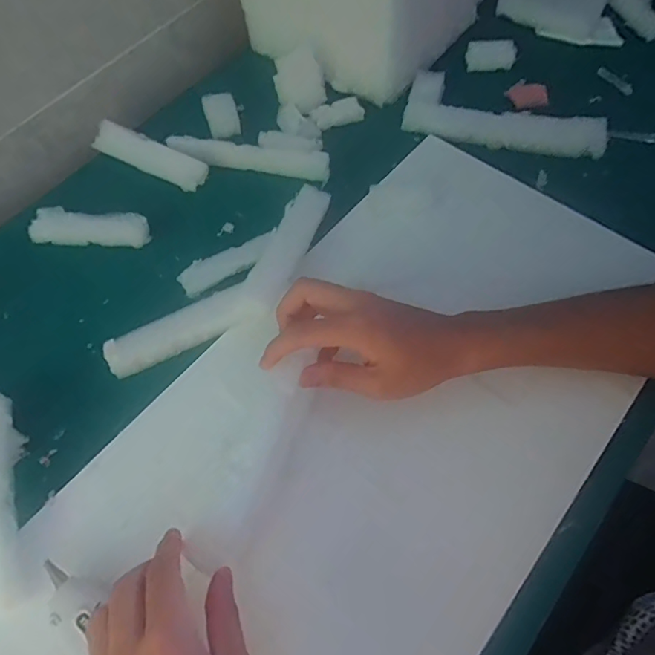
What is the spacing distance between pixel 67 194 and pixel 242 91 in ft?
0.775

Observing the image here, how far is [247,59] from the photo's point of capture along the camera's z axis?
0.613m

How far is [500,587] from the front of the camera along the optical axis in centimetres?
34.4

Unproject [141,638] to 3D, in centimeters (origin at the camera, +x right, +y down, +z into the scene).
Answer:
(-8.9, 14.9, 23.9)

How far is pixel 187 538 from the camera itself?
0.362 m

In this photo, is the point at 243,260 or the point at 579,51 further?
the point at 579,51

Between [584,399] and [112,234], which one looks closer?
[584,399]

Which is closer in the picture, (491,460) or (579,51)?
(491,460)

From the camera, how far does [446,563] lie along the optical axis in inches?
14.03

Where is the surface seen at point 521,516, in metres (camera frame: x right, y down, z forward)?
(0.144, 0.140, 0.369)

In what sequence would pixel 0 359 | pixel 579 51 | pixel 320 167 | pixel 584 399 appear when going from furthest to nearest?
pixel 579 51
pixel 320 167
pixel 0 359
pixel 584 399

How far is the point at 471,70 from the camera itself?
23.99 inches

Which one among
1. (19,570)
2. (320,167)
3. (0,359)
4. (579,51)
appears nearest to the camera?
(19,570)

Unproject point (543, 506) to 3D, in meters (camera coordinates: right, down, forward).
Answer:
(0.162, 0.133, 0.371)

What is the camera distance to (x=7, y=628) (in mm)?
327

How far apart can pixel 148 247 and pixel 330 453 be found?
27.3 centimetres

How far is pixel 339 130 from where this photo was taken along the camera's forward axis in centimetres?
56.3

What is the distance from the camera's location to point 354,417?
39.5 cm

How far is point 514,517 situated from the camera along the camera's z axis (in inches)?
14.52

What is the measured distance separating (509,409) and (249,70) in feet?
1.632

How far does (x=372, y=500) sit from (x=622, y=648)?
234mm

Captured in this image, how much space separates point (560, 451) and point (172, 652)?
30.1cm

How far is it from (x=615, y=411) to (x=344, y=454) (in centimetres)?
21.7
